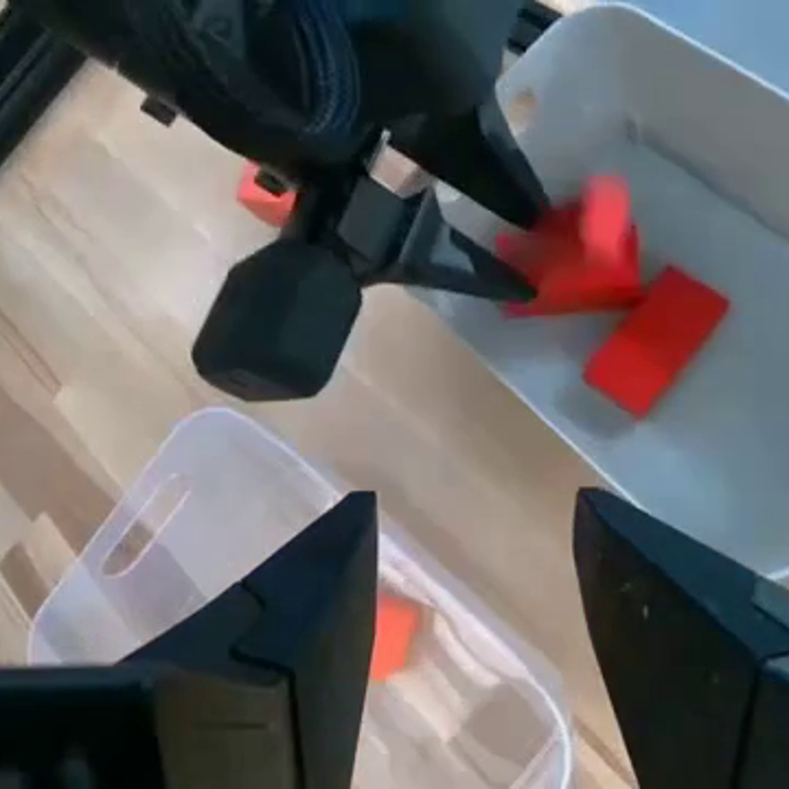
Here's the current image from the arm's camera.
Question: To correct an aim that landed on the red block seen at (638, 362) when the orange-red block seen at (264, 198) was the target, which way in the image should it move, right or left? Format: JSON
Answer: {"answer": "left"}

Question: If one arm comes in from the left edge of the photo and another from the right, which arm is nearer to the orange-red block seen at (264, 198), left or right? Format: JSON
Answer: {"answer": "left"}

Question: If each object's y is its pixel distance from the top edge of the image, which is farther from zero, the red block seen at (638, 362) or the orange-red block seen at (264, 198)? Format: JSON
Answer: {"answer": "the red block"}

Question: Seen through the back of a slide of this image, which side holds the red block seen at (638, 362), right or left? Format: JSON
Answer: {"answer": "left"}

